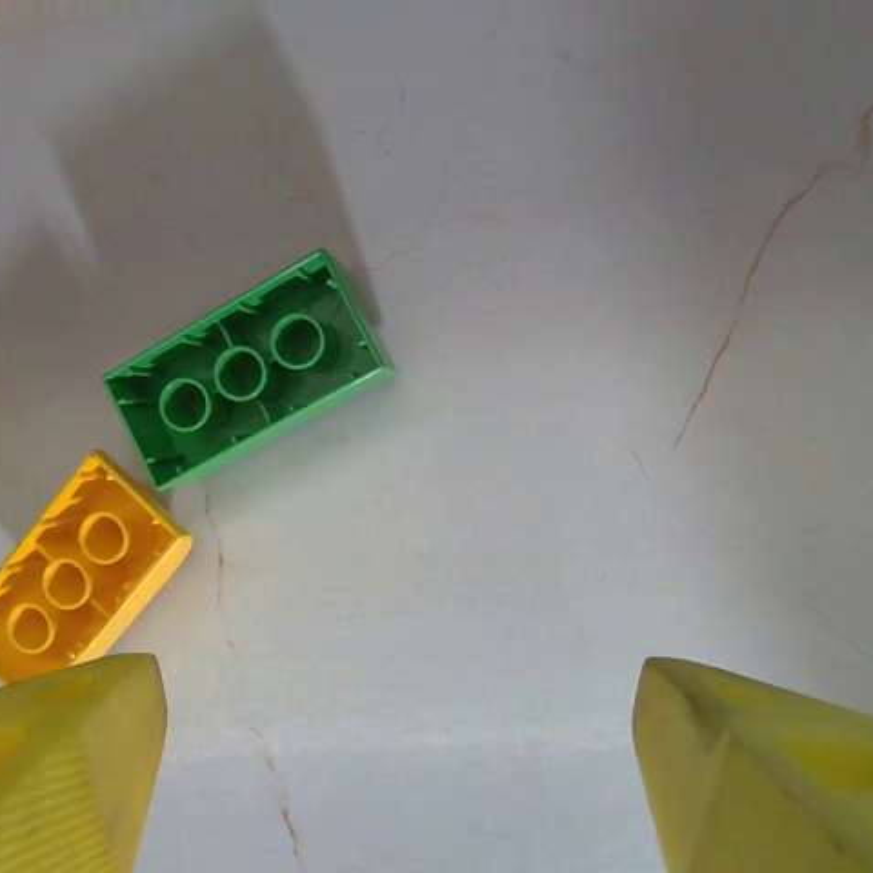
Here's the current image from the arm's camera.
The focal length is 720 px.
To line the yellow rectangular plastic brick at x=73, y=566 up horizontally with the green rectangular plastic brick at x=250, y=368 in the image, which way should it not slide, left or right? left
If I'm looking into the lens and want the green rectangular plastic brick at x=250, y=368 moved next to the yellow rectangular plastic brick at x=73, y=566, do I move it to my left or right? right
